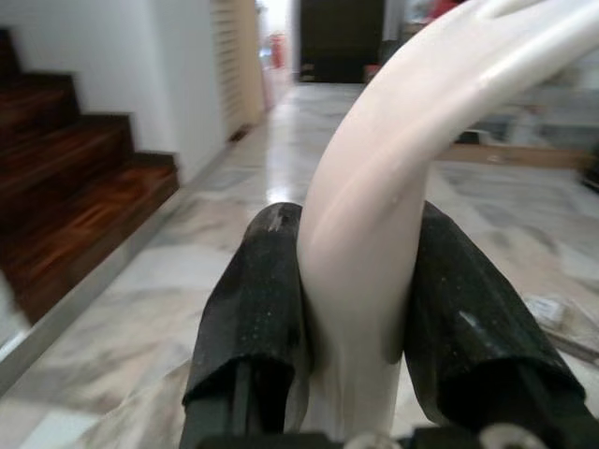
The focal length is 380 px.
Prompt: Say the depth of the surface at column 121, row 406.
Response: 89.2 cm

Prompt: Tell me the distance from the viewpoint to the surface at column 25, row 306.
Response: 94.4 cm

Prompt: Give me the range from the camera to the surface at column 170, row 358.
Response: 99.8 cm

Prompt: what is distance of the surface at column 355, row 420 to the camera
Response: 8.0 cm

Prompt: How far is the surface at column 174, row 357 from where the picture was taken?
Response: 100.0 cm

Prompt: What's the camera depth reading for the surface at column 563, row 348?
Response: 99.7 cm

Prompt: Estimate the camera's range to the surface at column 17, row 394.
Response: 91.6 cm

